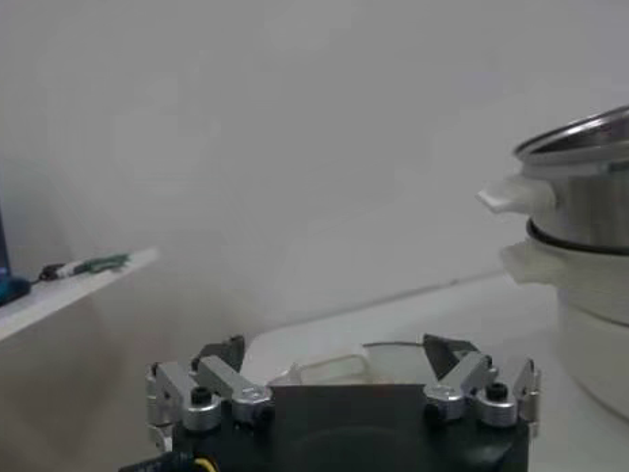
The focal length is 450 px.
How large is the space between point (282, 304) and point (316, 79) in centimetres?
38.4

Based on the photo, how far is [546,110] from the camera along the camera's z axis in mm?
664

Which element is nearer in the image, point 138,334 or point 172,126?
point 172,126

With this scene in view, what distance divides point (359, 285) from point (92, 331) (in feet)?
1.736

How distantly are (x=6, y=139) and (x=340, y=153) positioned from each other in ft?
2.015

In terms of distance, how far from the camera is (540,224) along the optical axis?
0.367m

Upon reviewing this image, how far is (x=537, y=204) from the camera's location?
0.332m

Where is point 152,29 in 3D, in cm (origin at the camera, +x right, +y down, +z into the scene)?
(-26.6, -33.8, 72.6)

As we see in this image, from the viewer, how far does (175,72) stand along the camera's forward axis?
73.5 cm

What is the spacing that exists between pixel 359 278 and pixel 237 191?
0.256 metres

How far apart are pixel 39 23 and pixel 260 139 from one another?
43.0cm

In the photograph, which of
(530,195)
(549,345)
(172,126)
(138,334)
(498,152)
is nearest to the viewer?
(530,195)

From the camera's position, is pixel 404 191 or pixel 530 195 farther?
pixel 404 191

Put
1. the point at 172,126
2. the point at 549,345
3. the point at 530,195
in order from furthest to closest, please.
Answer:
1. the point at 172,126
2. the point at 549,345
3. the point at 530,195

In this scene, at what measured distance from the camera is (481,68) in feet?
2.185

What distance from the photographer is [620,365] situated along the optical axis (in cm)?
32.2

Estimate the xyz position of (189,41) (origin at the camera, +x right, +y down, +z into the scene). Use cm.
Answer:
(-20.4, -31.6, 72.1)

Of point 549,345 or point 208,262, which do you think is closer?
point 549,345

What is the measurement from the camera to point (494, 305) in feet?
2.031

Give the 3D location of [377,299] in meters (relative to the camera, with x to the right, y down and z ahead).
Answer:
(0.108, 0.108, 0.766)

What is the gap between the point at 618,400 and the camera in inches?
13.15

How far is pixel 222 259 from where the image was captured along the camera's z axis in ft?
2.597

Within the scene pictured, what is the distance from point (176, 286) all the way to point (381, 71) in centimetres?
51.3
